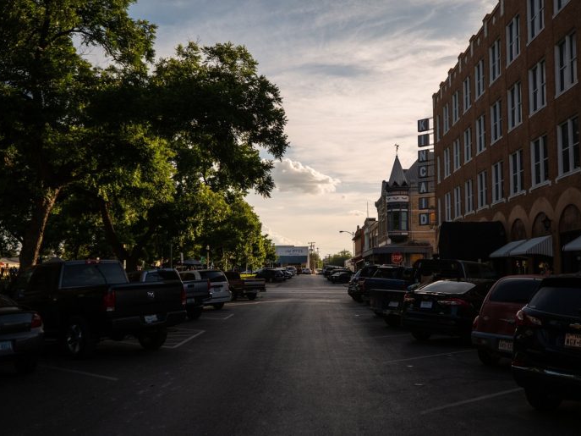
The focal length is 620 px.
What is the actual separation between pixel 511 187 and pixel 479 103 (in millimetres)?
7465

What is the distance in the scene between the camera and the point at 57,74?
19.6 m

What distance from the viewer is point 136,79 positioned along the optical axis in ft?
71.9

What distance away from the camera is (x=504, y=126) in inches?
1235

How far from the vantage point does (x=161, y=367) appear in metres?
10.7

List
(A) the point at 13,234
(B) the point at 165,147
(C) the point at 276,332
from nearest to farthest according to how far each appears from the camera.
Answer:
(C) the point at 276,332 < (B) the point at 165,147 < (A) the point at 13,234

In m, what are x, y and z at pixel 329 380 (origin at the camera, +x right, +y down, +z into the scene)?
(0.58, 2.40, 9.14)

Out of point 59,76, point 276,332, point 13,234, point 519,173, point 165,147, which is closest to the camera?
point 276,332

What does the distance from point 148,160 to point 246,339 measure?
10.8 m

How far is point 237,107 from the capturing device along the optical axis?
806 inches

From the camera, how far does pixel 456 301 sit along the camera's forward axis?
1312cm

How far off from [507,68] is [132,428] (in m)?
29.2

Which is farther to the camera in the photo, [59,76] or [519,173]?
[519,173]

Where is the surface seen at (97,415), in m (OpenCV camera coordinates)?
(-2.19, 2.24, 7.07)

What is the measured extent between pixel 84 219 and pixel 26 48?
1670cm

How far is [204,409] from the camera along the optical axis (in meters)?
7.26

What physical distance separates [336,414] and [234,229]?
56649 mm

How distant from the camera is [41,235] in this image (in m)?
22.3

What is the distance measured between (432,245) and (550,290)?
7210 centimetres

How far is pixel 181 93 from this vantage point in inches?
780

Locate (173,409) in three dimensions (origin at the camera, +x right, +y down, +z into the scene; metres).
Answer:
(-1.37, 2.25, 7.29)

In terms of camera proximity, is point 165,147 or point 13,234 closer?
point 165,147

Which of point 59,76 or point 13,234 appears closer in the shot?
point 59,76
